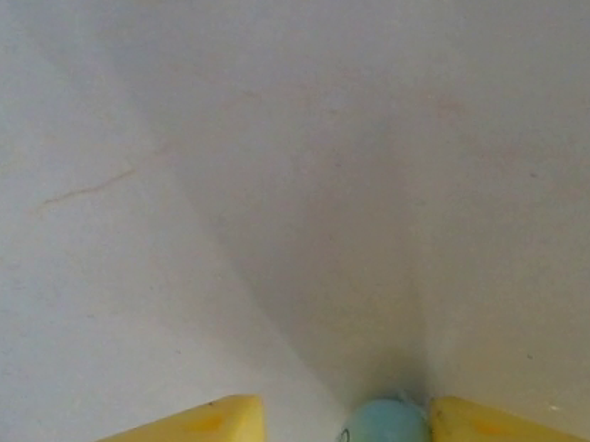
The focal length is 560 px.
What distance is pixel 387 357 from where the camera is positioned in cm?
9.0

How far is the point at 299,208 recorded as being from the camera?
3.31 inches

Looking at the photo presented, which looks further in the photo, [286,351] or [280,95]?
[286,351]

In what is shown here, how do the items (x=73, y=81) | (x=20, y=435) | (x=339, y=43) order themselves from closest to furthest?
(x=339, y=43) → (x=73, y=81) → (x=20, y=435)

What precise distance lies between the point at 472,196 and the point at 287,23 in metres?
0.03

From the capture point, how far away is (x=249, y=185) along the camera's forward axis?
86 millimetres

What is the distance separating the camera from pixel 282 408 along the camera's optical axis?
4.12 inches

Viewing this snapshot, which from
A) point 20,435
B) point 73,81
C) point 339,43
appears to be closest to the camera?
point 339,43

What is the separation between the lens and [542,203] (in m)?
0.07

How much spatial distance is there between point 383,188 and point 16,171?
0.07 metres

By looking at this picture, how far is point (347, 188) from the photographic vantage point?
7.9 cm

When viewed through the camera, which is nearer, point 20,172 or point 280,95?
point 280,95

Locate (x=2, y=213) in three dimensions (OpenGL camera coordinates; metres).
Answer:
(-0.057, 0.001, -0.113)

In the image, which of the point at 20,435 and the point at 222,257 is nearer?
the point at 222,257

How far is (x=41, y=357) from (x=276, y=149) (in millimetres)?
83

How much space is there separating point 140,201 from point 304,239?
30 mm

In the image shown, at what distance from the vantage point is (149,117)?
8.8cm

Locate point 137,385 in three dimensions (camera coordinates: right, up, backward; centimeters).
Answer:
(-3.3, -3.5, -11.9)

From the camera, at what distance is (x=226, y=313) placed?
0.327 ft

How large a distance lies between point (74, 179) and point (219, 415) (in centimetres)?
4.9

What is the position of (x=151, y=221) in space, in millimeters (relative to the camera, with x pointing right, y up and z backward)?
(-24, 0, -98)

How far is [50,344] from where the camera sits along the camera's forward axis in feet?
0.41
